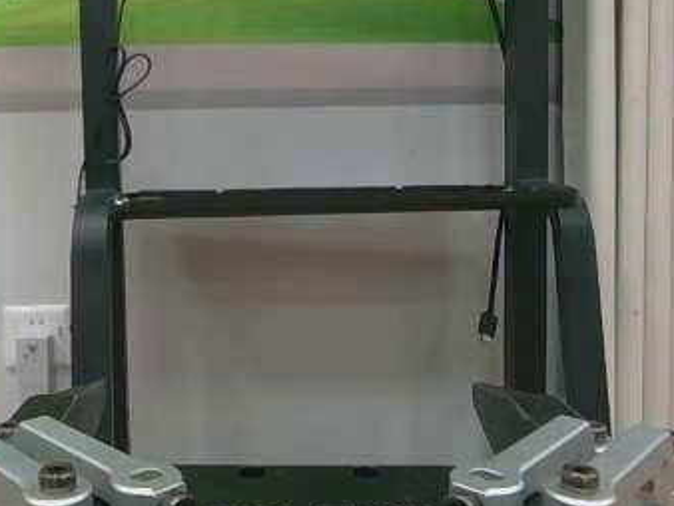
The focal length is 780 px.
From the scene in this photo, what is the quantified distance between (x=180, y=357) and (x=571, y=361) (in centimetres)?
51.0

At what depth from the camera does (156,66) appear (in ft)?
3.34

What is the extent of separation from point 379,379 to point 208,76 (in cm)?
49.2

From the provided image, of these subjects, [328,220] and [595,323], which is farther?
[328,220]

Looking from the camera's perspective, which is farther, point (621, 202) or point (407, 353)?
point (407, 353)

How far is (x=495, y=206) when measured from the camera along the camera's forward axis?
819 millimetres

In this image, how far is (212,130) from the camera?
1.04 metres

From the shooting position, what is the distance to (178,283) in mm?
1061

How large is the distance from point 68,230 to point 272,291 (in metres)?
0.29

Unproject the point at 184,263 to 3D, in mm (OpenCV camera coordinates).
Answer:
(-210, 15, 1059)

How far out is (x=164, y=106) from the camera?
102.6cm

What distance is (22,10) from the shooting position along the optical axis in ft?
3.17

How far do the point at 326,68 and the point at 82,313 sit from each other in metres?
0.49

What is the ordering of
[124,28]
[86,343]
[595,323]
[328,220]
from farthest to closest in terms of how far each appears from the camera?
[328,220] > [124,28] > [595,323] > [86,343]

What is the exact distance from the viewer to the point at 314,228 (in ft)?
3.58

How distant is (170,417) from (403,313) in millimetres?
360

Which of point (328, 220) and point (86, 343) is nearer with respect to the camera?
point (86, 343)

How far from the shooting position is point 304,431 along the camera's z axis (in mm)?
1127

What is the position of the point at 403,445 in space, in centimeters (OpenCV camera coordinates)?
(9.4, 27.9, 116.3)

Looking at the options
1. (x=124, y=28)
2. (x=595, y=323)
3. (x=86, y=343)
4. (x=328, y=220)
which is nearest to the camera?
(x=86, y=343)

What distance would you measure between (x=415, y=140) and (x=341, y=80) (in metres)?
0.13

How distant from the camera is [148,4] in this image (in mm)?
1003

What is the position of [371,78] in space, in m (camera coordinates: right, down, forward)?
(0.046, -0.242, 1.082)
